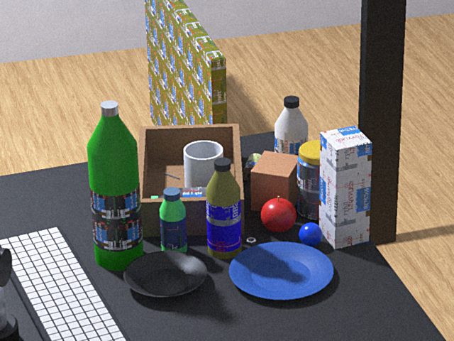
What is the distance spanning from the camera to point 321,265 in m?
2.557

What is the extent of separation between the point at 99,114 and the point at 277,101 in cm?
62.0

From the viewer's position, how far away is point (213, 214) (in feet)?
8.412

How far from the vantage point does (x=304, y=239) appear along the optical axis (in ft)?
8.573

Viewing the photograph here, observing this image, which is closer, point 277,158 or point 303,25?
point 277,158

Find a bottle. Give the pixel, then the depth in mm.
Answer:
[223, 212], 2554 mm

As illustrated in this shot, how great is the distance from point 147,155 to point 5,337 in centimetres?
67.0

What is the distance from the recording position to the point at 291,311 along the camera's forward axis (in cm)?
245.5

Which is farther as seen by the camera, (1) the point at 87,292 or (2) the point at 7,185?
(2) the point at 7,185

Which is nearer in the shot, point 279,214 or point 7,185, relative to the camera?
point 279,214

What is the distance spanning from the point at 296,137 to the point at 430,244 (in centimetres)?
152.6

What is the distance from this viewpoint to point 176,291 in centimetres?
250.8

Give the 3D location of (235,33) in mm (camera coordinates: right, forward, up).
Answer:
(31, 5476, 520)

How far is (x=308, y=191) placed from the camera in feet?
8.786

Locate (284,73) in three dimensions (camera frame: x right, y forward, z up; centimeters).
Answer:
(20.9, 519.7, 35.0)

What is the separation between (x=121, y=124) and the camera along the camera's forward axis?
2.473 m

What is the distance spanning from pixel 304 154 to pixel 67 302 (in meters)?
0.524

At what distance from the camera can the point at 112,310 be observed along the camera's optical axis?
8.098 feet

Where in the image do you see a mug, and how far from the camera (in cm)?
(200,163), 273.9 cm
